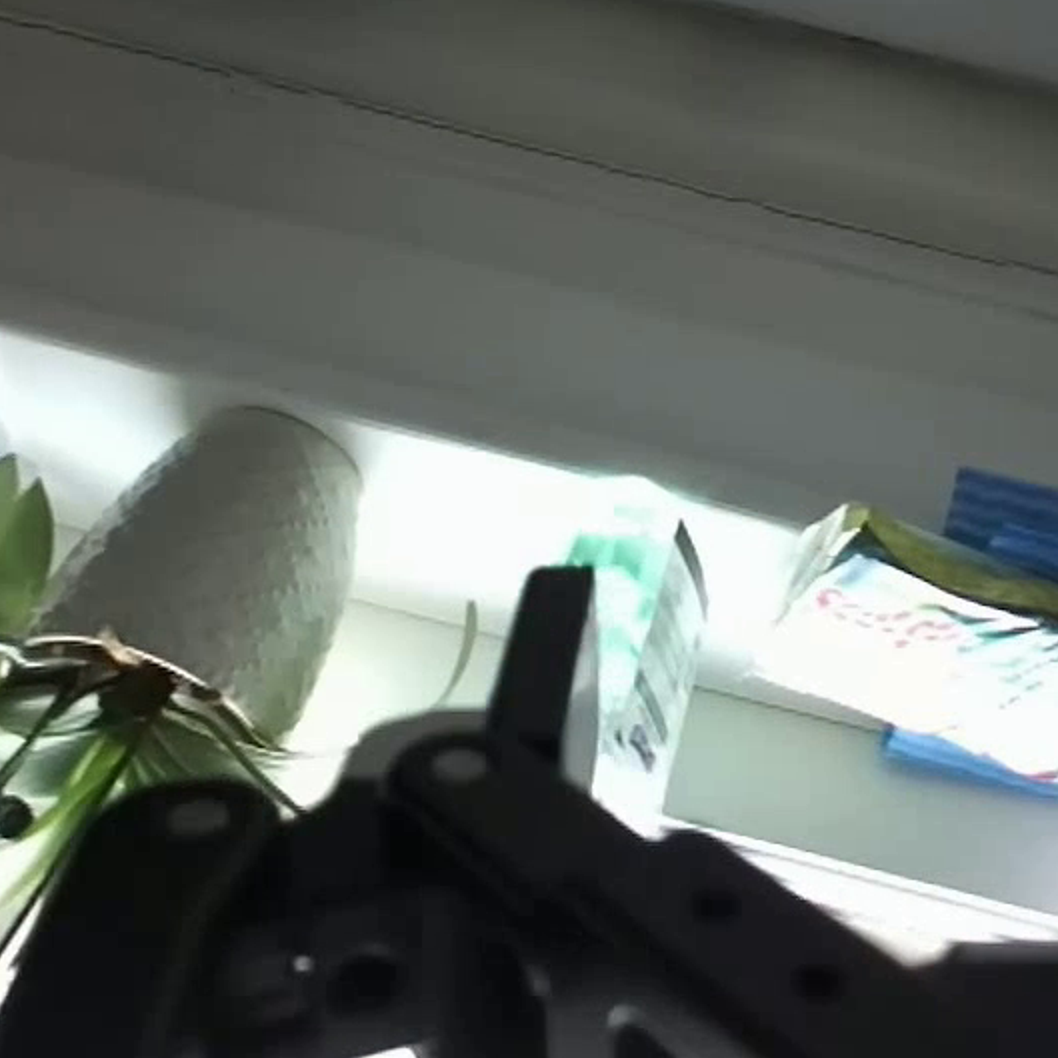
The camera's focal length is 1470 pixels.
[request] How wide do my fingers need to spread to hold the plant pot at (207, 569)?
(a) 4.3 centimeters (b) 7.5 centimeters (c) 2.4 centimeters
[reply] b
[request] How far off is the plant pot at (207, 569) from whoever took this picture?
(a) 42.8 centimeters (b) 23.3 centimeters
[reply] a
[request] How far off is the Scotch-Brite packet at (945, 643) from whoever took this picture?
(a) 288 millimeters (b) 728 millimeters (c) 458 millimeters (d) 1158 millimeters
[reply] c
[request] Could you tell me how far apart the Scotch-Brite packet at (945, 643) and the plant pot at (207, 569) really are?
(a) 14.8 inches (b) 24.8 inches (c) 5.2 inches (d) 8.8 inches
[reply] d
